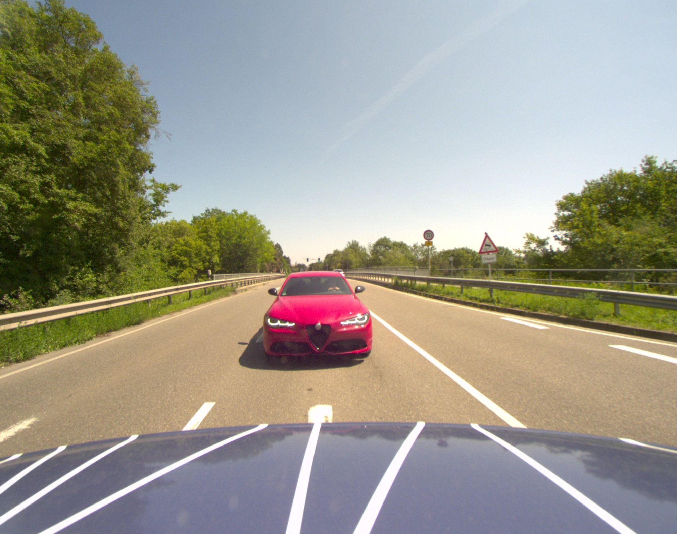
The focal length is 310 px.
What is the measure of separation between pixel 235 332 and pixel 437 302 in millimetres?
9003

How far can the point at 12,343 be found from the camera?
5.14 meters

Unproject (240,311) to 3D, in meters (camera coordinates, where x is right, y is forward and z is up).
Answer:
(-3.92, 11.70, -1.76)

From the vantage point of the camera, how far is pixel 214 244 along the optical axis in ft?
180

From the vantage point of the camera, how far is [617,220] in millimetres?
26733

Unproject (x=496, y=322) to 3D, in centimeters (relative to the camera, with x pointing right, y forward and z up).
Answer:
(431, 881, -154)

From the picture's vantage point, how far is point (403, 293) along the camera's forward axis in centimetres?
1850

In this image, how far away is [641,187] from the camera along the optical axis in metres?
24.4

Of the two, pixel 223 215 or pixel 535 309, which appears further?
pixel 223 215

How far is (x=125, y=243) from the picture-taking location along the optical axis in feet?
42.0

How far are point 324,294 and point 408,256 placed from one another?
65.1 m

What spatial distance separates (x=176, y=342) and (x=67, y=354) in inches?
81.4

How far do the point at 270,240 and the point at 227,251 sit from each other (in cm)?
1011

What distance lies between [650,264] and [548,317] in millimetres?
15447

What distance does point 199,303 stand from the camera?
44.1 ft

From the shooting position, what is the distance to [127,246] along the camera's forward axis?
12.7 meters

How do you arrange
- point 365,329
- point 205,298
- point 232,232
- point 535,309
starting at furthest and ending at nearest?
point 232,232, point 205,298, point 535,309, point 365,329

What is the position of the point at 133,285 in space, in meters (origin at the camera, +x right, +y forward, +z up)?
(-8.88, 12.51, -0.77)

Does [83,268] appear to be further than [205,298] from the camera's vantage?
No

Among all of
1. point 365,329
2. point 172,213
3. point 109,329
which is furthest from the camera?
point 172,213

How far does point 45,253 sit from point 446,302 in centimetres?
1506

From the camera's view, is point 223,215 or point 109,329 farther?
point 223,215

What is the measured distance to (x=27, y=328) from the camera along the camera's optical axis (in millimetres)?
5538
